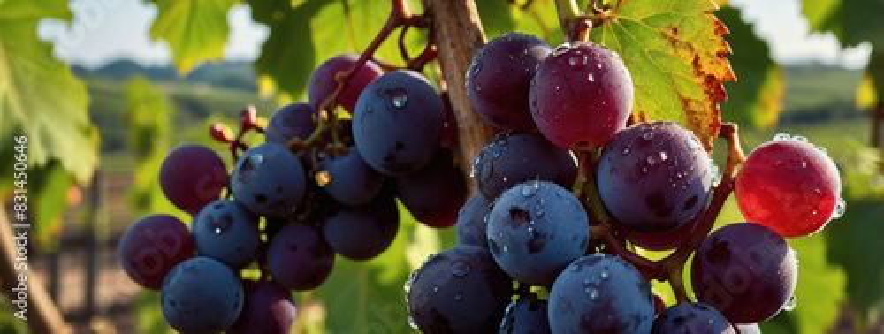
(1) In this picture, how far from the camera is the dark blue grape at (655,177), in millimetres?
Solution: The depth is 178 mm.
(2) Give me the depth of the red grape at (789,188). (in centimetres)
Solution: Roughly 18 cm from the viewpoint.
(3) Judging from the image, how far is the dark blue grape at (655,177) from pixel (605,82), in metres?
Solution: Roughly 0.02 m.
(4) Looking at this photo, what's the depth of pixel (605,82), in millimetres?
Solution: 179 mm.
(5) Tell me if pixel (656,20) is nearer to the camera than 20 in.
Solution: Yes.
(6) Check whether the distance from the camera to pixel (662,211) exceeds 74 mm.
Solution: Yes.
